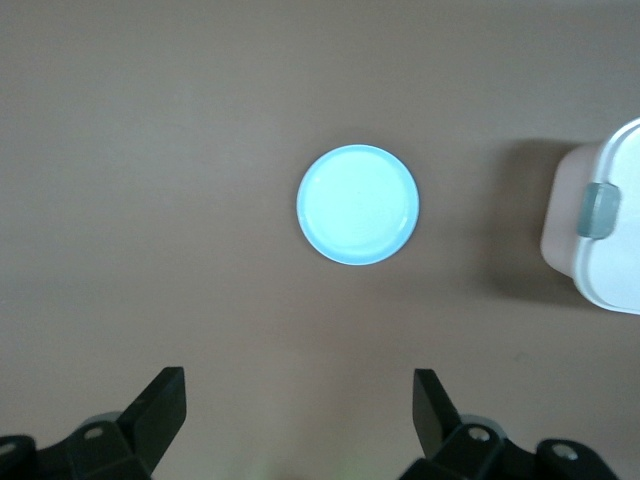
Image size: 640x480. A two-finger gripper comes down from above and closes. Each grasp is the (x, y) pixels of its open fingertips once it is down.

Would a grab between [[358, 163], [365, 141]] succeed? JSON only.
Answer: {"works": true}

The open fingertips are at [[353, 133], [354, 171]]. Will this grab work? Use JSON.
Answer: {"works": true}

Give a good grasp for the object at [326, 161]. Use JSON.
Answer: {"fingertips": [[386, 179], [407, 161]]}

